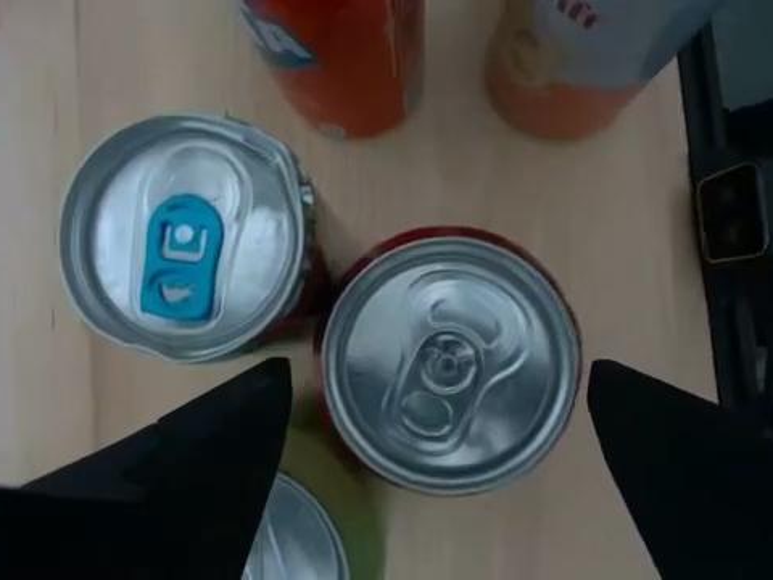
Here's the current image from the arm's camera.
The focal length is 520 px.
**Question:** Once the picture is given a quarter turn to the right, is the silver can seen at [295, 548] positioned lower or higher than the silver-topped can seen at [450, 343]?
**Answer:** higher

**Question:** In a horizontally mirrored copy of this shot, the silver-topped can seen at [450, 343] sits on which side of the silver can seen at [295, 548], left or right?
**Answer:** left

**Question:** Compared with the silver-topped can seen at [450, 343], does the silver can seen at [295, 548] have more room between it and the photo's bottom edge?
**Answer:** no

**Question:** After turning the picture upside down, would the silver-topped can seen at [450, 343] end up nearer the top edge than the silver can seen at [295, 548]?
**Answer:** no

